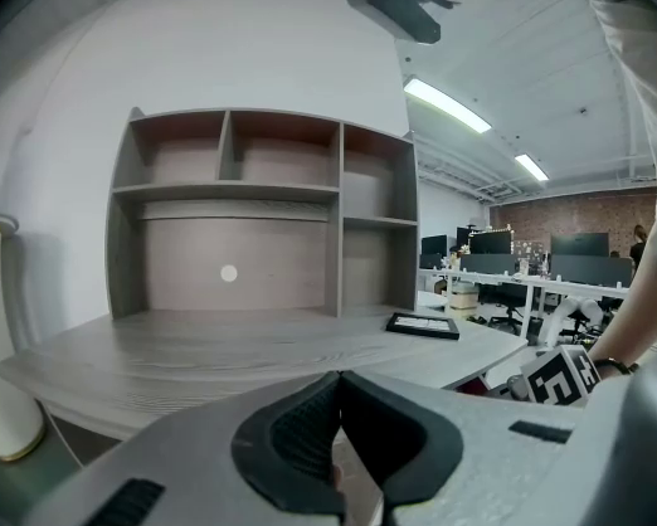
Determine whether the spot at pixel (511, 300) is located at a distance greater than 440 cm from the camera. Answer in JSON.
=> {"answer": false}
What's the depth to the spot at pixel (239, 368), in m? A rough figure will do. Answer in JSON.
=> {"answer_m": 0.24}
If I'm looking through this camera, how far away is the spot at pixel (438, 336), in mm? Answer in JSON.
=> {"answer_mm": 340}
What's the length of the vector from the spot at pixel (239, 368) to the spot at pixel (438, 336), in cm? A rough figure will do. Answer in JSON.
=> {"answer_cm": 37}
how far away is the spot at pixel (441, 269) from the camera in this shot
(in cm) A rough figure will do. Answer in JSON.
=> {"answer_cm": 285}
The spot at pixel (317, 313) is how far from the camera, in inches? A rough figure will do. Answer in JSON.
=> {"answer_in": 21}
